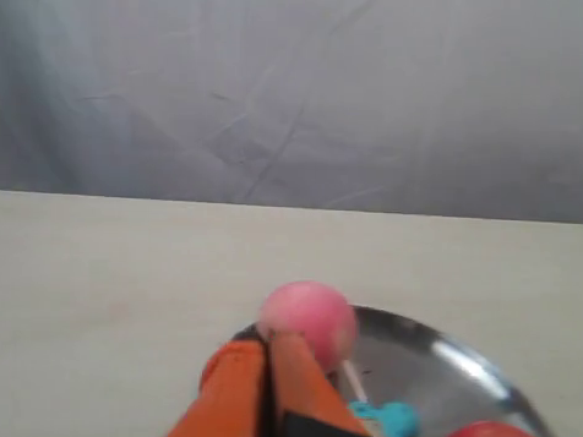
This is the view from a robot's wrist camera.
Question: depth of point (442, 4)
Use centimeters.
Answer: It's 77.0 cm away.

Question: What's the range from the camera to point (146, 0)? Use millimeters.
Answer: Somewhere near 725 mm.

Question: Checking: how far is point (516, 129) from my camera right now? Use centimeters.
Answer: About 88.0 cm from the camera.

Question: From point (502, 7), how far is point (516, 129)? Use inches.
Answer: It comes to 7.0 in.

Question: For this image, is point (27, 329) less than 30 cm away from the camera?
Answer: nope

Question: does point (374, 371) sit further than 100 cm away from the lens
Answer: nope

